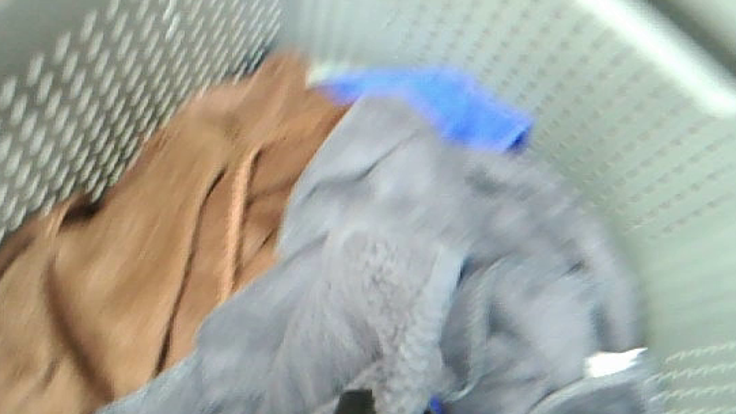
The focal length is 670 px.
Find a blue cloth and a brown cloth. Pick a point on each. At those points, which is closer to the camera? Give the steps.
Blue cloth: at (447, 95), depth ≈ 32.0 cm
Brown cloth: at (97, 295), depth ≈ 24.8 cm
Compare the depths: 24.8 < 32.0
Closer: brown cloth
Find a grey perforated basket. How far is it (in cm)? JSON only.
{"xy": [661, 78], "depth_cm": 26.0}
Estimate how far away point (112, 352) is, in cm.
25.0
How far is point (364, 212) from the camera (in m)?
0.280
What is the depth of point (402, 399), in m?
0.108
